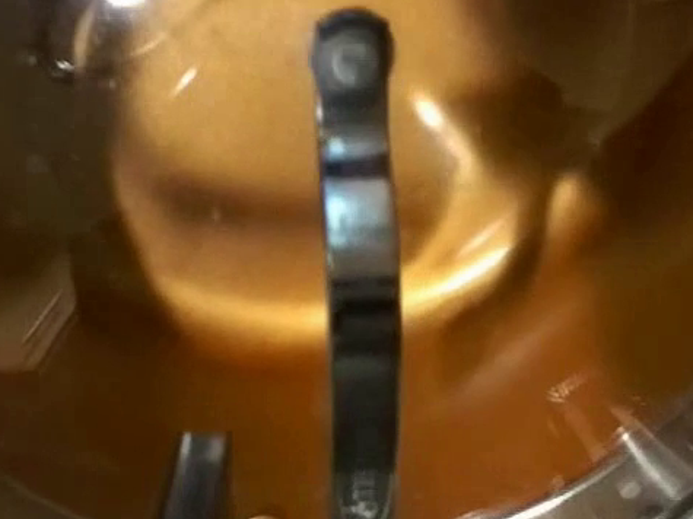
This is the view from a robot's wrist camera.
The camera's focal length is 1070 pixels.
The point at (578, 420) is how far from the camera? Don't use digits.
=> Thirty centimetres
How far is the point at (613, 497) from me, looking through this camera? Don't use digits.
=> Twenty-eight centimetres
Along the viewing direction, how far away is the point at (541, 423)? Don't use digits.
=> Thirty-one centimetres
